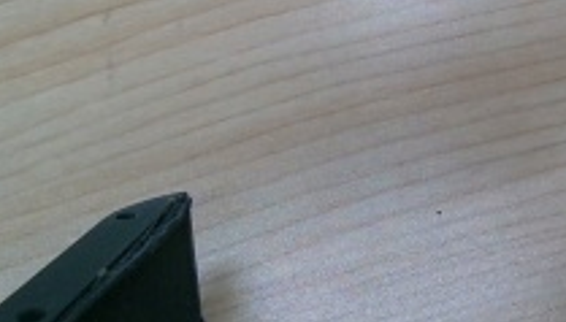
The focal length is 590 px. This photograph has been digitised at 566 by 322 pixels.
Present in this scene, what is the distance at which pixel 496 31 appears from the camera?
0.12 meters

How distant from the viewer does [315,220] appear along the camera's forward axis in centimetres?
10.9

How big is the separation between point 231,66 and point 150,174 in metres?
0.03

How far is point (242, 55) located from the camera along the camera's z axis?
0.434 feet

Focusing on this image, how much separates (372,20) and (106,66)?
0.06 m

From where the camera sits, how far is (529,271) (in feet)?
0.32

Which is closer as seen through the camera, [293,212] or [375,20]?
[293,212]

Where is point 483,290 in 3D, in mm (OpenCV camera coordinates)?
(35, 23, 97)

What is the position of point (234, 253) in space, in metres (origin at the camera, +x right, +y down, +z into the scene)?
(-0.008, 0.017, 0.109)

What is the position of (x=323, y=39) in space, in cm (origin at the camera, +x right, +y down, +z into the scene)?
(0.9, -2.7, 13.1)

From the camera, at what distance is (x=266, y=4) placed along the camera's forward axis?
13.9 centimetres

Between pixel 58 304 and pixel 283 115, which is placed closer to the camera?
pixel 58 304

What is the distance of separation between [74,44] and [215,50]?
3.1 centimetres

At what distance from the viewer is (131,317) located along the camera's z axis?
76 millimetres

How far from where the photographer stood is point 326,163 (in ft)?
0.38

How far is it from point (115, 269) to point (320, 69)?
68 millimetres

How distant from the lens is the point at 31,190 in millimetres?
123

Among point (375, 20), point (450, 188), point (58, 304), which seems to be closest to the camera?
point (58, 304)

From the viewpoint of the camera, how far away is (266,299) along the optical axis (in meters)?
0.10

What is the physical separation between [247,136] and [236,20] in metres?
0.03

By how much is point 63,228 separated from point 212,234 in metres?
0.03

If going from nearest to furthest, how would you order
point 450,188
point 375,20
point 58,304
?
point 58,304 → point 450,188 → point 375,20
